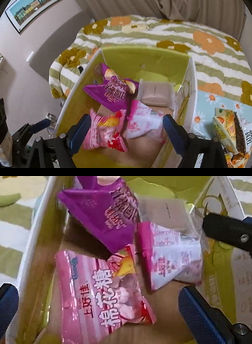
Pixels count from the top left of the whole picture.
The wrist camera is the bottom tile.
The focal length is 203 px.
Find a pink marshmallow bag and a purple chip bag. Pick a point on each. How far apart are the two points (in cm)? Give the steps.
Pink marshmallow bag: at (99, 302), depth: about 22.0 cm
Purple chip bag: at (103, 206), depth: about 23.7 cm
Difference across the image: about 10.8 cm
Depth difference = 23.7 - 22.0 = 1.7 cm
Total distance = sqrt(difference across the image^2 + depth difference^2) = sqrt(10.8^2 + 1.7^2) = 10.9 cm
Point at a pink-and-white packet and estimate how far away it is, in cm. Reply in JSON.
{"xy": [172, 256], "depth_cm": 27.0}
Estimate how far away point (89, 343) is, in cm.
20.0
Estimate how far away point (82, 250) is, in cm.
30.2
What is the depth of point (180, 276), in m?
0.282
